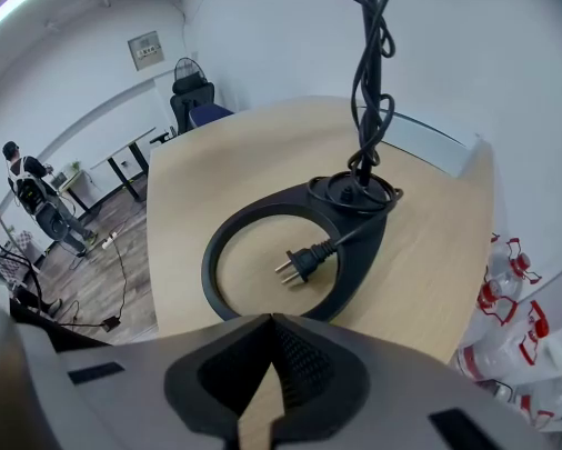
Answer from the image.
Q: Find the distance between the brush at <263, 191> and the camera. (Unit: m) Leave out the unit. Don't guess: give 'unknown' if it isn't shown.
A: unknown
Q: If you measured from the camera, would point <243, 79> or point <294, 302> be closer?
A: point <294, 302>
